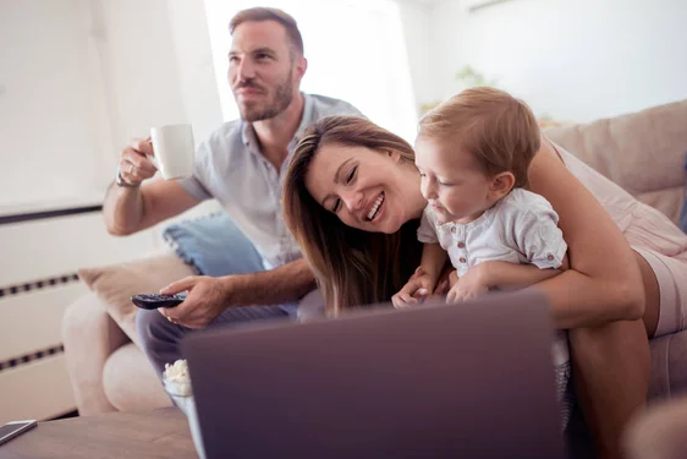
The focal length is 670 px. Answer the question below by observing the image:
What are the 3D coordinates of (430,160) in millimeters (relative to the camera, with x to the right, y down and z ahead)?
(142, -111, 1086)

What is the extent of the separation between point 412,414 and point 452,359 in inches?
2.3

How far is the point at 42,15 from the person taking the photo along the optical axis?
10.6 feet

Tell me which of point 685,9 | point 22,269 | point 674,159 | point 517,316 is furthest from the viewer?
point 685,9

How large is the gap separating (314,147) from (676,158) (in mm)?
1043

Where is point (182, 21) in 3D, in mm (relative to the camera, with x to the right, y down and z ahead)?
(-767, -993, 3211)

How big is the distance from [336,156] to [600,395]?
0.67 meters

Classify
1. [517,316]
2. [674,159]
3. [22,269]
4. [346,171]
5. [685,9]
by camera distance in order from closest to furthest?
1. [517,316]
2. [346,171]
3. [674,159]
4. [22,269]
5. [685,9]

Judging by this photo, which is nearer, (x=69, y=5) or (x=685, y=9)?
(x=69, y=5)

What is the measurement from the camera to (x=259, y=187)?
200 cm

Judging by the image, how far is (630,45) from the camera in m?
5.00

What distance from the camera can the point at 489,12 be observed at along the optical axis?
5559 mm

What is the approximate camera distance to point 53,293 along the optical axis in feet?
9.23

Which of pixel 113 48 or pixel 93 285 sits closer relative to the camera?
pixel 93 285

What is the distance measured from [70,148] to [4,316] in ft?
3.33

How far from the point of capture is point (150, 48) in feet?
10.6

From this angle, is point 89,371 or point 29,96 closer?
point 89,371

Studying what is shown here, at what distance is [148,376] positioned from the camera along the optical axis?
6.33 feet

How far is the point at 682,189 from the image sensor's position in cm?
180

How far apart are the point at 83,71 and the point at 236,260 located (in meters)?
1.70

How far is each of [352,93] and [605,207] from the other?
3664 mm

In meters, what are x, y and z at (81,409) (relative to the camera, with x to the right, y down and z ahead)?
(-0.84, 0.57, 2.16)

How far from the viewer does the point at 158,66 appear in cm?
322
